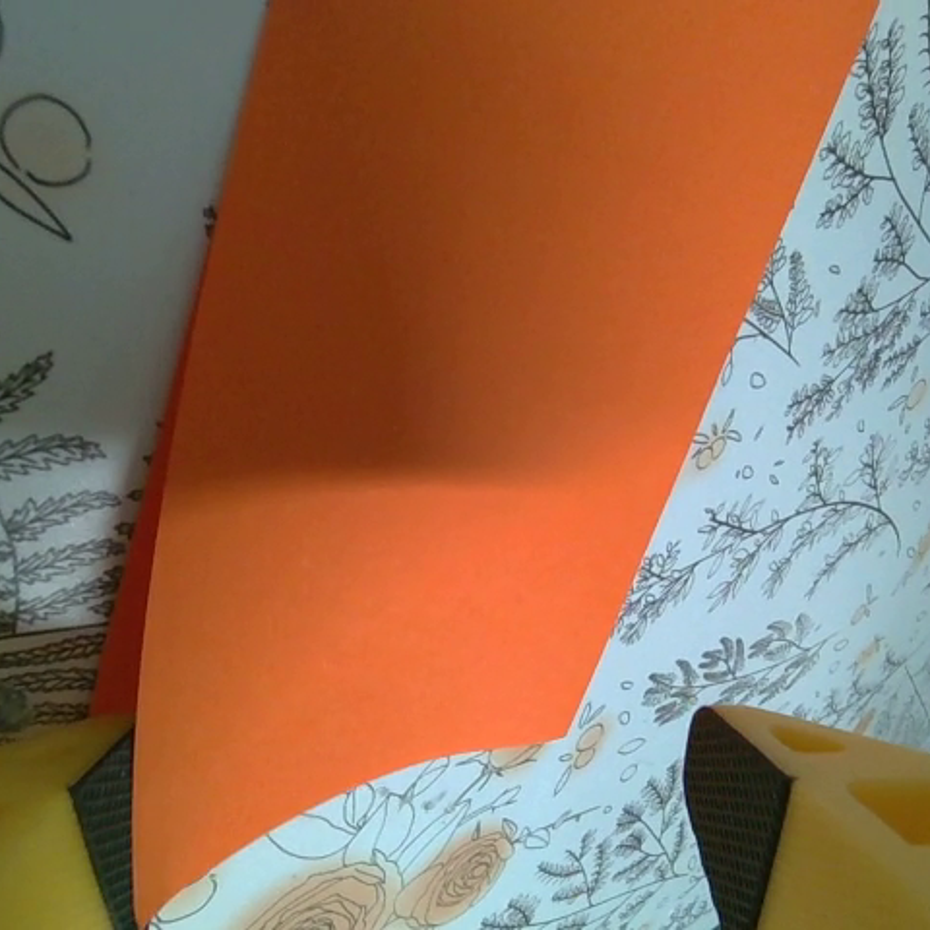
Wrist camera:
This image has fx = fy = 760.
How far must you still advance to be level with the orange sheet located at (506, 212)?
(A) 6.2 cm
(B) 12.6 cm
(C) 3.1 cm
(D) 25.7 cm
C
right shift needed to reach the paper located at (14, 155)?
(A) Yes
(B) No
B
Report the horizontal and vertical correction that brings the gripper in line with the orange sheet located at (506, 212).
(A) right 1.0 cm; down 5.9 cm
(B) right 1.0 cm; up 5.9 cm
B
up or down in the cam view to aim at the paper located at (14, 155)
(A) up
(B) down
A
